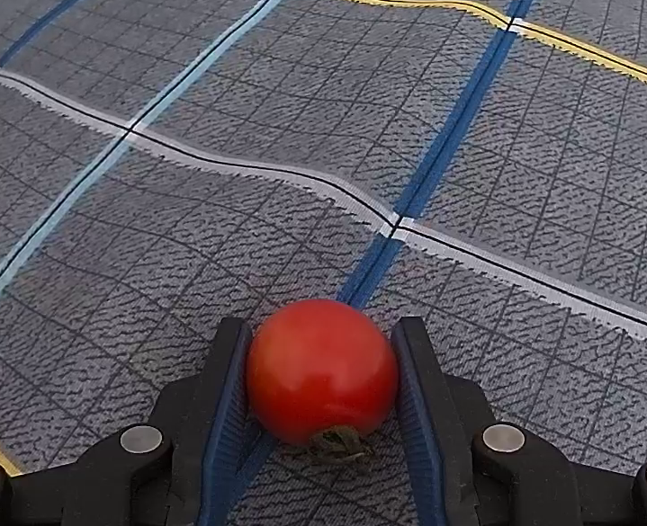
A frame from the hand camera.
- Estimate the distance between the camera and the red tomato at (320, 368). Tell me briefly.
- The red tomato at (320, 368) sits 0.103m from the camera.
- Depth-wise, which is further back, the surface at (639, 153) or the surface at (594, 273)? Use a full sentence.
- Comparing how far the surface at (639, 153) and the surface at (594, 273) are from the camera, the farther is the surface at (639, 153).
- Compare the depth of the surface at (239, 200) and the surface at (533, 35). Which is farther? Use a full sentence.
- Seen from the camera, of the surface at (239, 200) and the surface at (533, 35) the further one is the surface at (533, 35).
